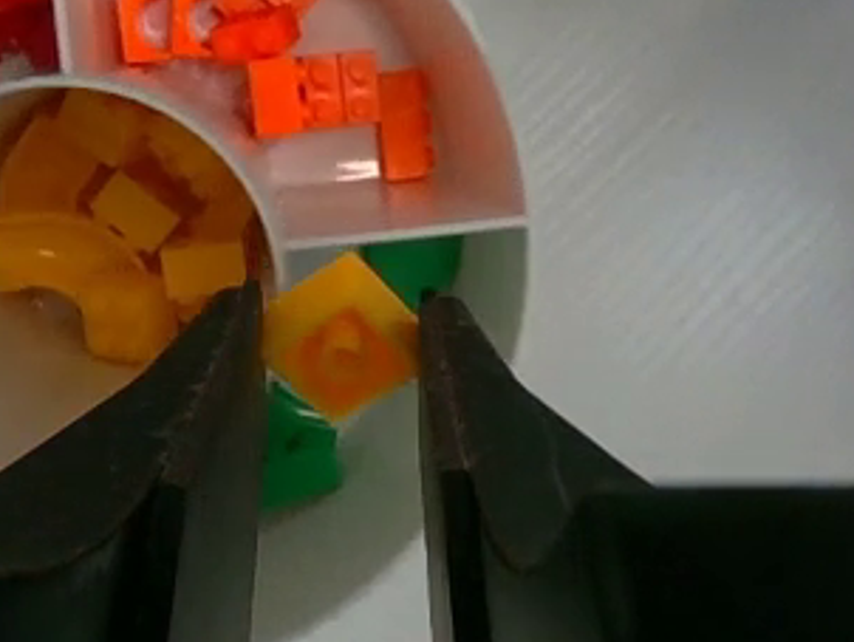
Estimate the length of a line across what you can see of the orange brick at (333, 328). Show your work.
Actual size ≈ 2.0 cm
Endpoints: (302, 277), (378, 400)
Size in the image = √((378 - 302)² + (400 - 277)²) = 145 px
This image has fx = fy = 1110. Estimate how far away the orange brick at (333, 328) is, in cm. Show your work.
Depth = focal length × actual size / size in the image = 1110 × 2.0 / 145 = 15.3 cm
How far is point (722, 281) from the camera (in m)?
0.293
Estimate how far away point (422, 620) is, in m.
0.292
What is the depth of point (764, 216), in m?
0.292
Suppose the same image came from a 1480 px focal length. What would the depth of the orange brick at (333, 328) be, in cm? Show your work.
Depth = focal length × actual size / size in the image = 1480 × 2.0 / 145 = 20.4 cm
